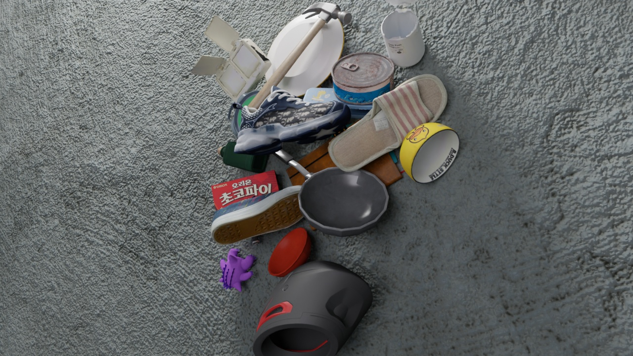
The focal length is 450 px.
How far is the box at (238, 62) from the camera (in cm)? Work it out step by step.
Edges: (205, 32), (265, 73)
Actual span ≈ 18.0 cm
Apparent span = √((265 - 205)² + (73 - 32)²) = 73 px
Depth = focal length × actual span / apparent span = 450 × 18.0 / 73 = 111.0 cm
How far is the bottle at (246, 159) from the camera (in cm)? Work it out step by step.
Edges: (218, 149), (266, 163)
Actual span ≈ 12.4 cm
Apparent span = √((266 - 218)² + (163 - 149)²) = 50 px
Depth = focal length × actual span / apparent span = 450 × 12.4 / 50 = 111.6 cm
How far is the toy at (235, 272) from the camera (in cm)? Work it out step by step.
Edges: (237, 248), (237, 290)
Actual span ≈ 9.8 cm
Apparent span = 290 - 248 = 42 px
Depth = focal length × actual span / apparent span = 450 × 9.8 / 42 = 105.0 cm
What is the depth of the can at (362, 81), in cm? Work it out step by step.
Edges: (331, 73), (394, 73)
Actual span ≈ 13.1 cm
Apparent span = 394 - 331 = 63 px
Depth = focal length × actual span / apparent span = 450 × 13.1 / 63 = 93.6 cm
